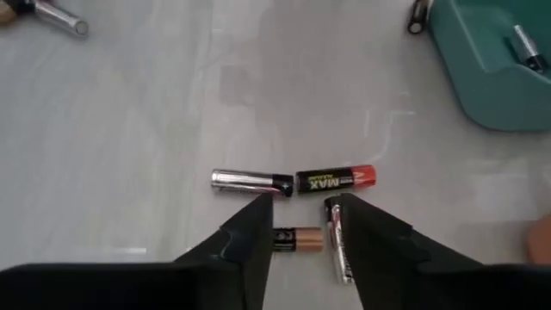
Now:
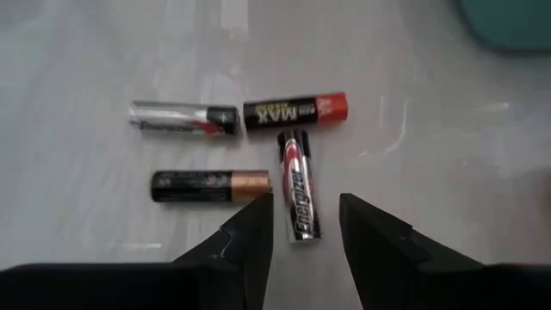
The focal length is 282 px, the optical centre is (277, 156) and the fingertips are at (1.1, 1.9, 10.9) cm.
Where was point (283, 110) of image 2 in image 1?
[329, 180]
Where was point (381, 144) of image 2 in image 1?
[400, 206]
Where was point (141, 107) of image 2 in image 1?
[222, 174]
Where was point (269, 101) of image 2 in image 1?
[316, 171]
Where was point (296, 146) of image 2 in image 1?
[340, 210]
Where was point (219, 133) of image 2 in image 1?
[281, 196]
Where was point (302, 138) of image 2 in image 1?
[344, 203]
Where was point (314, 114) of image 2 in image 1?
[351, 183]
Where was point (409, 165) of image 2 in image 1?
[420, 224]
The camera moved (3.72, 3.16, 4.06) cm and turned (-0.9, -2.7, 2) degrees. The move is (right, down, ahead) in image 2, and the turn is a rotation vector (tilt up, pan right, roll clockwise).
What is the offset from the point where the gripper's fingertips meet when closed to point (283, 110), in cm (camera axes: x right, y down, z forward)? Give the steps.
Match in image 1: (329, 180)
Lens distortion: small
With the camera's turn undone = (329, 180) rotated by (0.9, 2.7, -2) degrees = (344, 174)
Disparity in y = 174 - 110 = 64 px
Pixels from centre = 174 - 156 = 18 px
Depth = (focal length * move down - pixels from centre * move ahead) / disparity = (282 * 3.16 - 18 * 4.06) / 64 = (891.12 - 73.08) / 64 = 818.04 / 64 = 12.8 cm
Right of the camera = (x - centre x) * depth / focal length = (283 - 277) * 12.8 / 282 = 0.3 cm
Down from the camera = (y - centre y) * depth / focal length = (110 - 156) * 12.8 / 282 = -2.1 cm
From the fingertips = (right, down, depth) - fingertips = (0.3, -2.1, 12.8) - (1.1, 1.9, 10.9) = (-0.8, -4.0, 1.9) cm
Between the fingers? no
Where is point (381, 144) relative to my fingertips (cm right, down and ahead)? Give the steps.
Match in image 1: (400, 206)
Lens distortion: small
With the camera's turn undone = (400, 206) rotated by (0.9, 2.7, -2) degrees = (417, 198)
Disparity in y = 198 - 144 = 54 px
Pixels from centre = 198 - 156 = 42 px
Depth = (focal length * move down - pixels from centre * move ahead) / disparity = (282 * 3.16 - 42 * 4.06) / 54 = (891.12 - 170.52) / 54 = 720.6 / 54 = 13.3 cm
Right of the camera = (x - centre x) * depth / focal length = (381 - 277) * 13.3 / 282 = 4.9 cm
Down from the camera = (y - centre y) * depth / focal length = (144 - 156) * 13.3 / 282 = -0.6 cm
From the fingertips = (right, down, depth) - fingertips = (4.9, -0.6, 13.3) - (1.1, 1.9, 10.9) = (3.8, -2.5, 2.4) cm
Between the fingers? no
